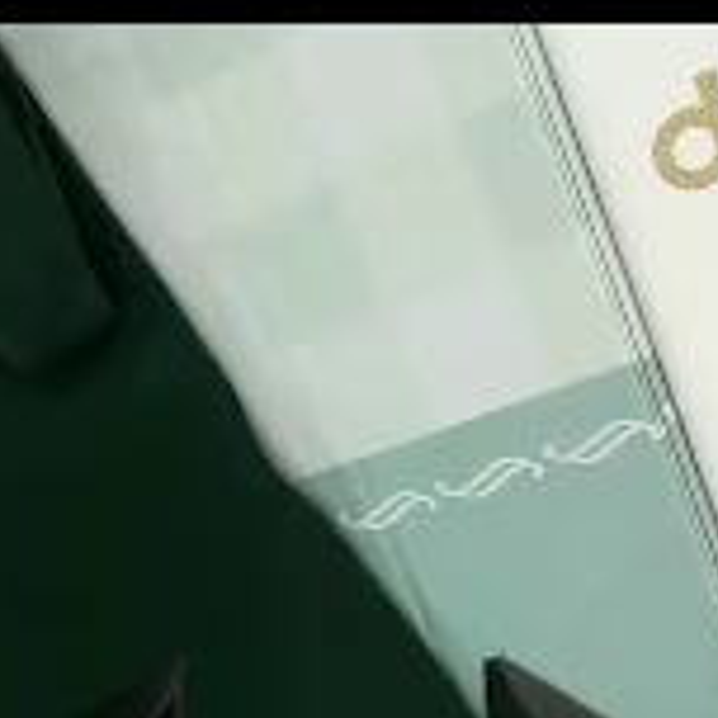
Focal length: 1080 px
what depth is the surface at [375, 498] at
0.362 m.
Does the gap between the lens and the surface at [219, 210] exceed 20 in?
No.
